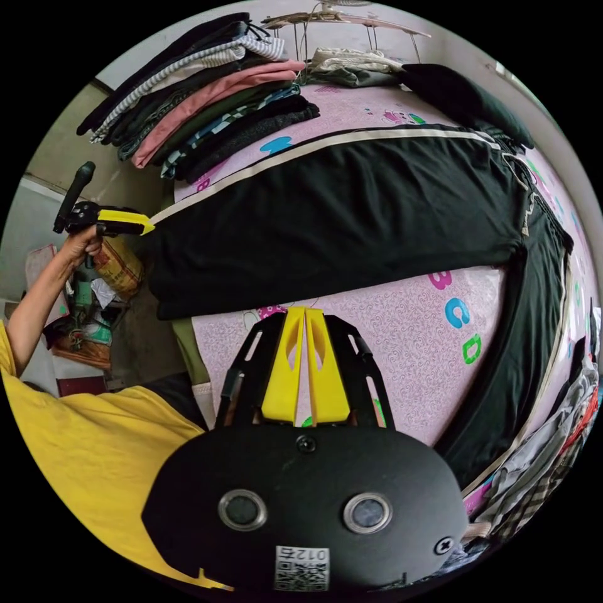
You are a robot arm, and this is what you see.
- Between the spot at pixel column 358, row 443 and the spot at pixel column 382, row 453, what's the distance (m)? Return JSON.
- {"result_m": 0.009}
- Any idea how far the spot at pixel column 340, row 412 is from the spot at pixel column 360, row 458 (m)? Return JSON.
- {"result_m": 0.021}
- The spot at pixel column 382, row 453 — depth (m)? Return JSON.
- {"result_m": 0.040}
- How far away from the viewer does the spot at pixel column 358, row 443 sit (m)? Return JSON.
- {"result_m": 0.043}
